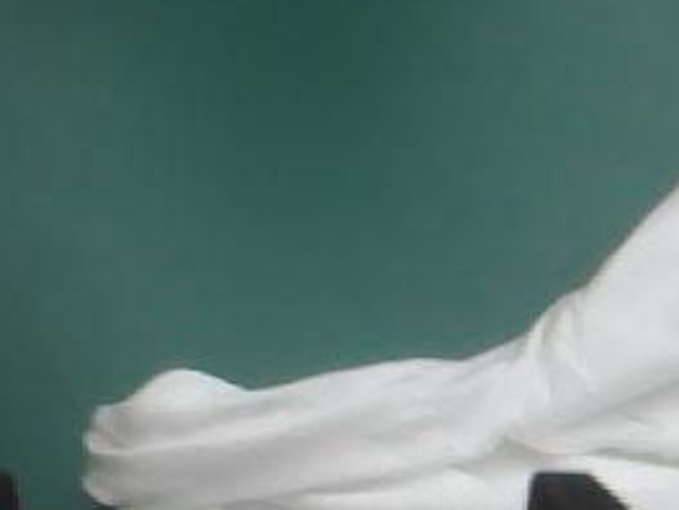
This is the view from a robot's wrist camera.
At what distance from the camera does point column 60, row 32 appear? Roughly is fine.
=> Looks like 435mm.
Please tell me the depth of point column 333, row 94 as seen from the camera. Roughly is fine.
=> About 422mm.
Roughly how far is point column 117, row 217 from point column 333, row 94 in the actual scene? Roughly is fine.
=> It comes to 83mm.
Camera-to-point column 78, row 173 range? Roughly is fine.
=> Close to 409mm.
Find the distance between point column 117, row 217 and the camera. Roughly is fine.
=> I'd say 402mm.
